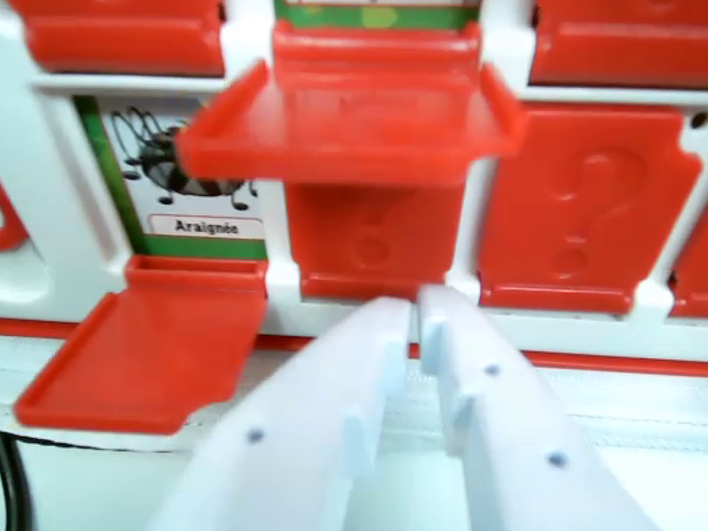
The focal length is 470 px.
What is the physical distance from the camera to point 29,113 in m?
0.07

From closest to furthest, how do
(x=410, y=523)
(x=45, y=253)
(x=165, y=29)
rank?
(x=165, y=29), (x=45, y=253), (x=410, y=523)

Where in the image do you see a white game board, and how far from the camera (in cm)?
(246, 37), 5.9 cm

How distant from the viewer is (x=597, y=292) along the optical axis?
0.263 feet

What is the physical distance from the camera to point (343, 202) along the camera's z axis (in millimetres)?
75

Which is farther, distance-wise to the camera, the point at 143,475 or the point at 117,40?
the point at 143,475

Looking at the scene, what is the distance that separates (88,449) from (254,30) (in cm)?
11.1

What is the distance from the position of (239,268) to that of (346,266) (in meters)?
0.02

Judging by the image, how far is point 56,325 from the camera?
102 mm

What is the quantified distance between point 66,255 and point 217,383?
40 mm

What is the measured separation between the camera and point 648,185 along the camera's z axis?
67 millimetres

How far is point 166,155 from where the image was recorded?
80 millimetres

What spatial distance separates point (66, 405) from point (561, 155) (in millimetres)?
76

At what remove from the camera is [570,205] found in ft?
0.23

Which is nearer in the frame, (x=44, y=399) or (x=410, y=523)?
(x=44, y=399)

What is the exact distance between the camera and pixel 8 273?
9.3 cm

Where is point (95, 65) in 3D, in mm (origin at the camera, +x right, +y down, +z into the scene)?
(-34, -27, 63)

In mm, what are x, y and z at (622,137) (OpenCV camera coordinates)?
(36, -17, 63)
